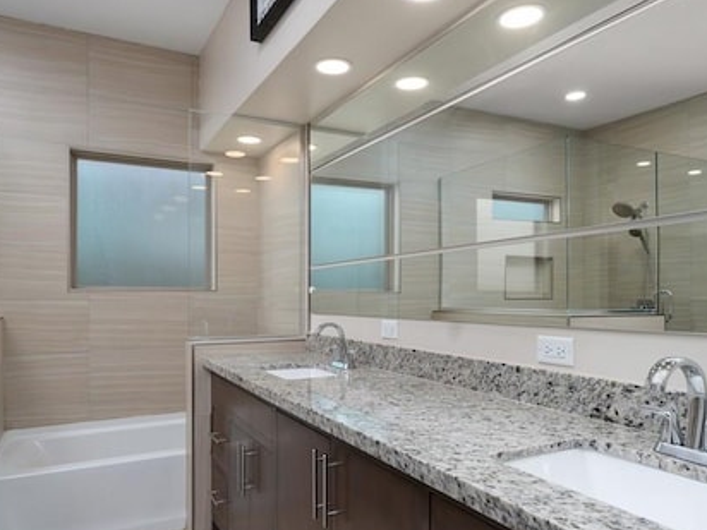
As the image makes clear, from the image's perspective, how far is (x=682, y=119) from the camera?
1.23 metres

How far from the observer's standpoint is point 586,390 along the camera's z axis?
54.1 inches

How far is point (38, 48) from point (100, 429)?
2.38 metres

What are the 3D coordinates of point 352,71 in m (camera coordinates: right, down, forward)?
(0.00, -0.83, 2.31)

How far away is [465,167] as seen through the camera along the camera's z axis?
195cm

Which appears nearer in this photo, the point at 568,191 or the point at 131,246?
the point at 568,191

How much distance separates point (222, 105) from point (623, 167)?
7.72 ft

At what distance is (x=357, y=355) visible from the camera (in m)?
2.50

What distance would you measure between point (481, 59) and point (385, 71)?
569 mm

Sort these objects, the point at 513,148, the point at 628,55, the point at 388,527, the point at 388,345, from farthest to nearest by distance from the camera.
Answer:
1. the point at 388,345
2. the point at 513,148
3. the point at 628,55
4. the point at 388,527

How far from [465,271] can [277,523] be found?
3.57ft

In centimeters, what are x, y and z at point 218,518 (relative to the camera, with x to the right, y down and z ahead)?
(-65, 123, 249)

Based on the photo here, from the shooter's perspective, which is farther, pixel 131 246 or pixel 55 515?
pixel 131 246

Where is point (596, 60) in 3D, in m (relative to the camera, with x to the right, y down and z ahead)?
(0.65, -0.55, 1.46)

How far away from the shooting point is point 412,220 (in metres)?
2.27

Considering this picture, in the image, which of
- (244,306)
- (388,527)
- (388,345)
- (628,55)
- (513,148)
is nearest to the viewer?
(388,527)

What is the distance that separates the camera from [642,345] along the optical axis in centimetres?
128

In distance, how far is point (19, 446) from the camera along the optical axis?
2.91 m

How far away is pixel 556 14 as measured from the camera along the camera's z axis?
1.54m

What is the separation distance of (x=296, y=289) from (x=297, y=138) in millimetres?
878

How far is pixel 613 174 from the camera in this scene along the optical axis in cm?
141

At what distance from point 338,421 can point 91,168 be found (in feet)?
9.57
